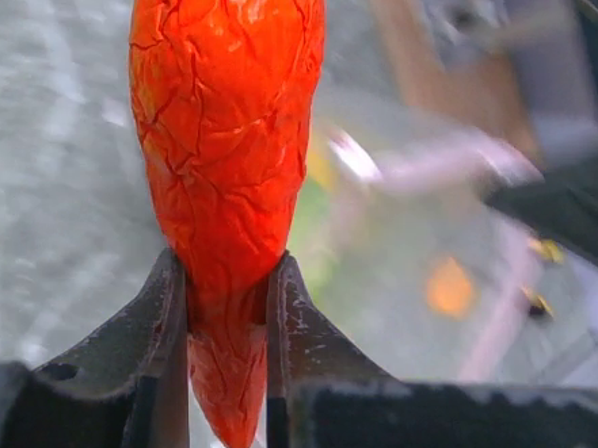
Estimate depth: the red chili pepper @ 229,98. It's about 0.093 metres away.
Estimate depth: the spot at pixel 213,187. It's about 0.106 metres away.
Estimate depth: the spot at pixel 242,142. It's about 0.099 metres away.
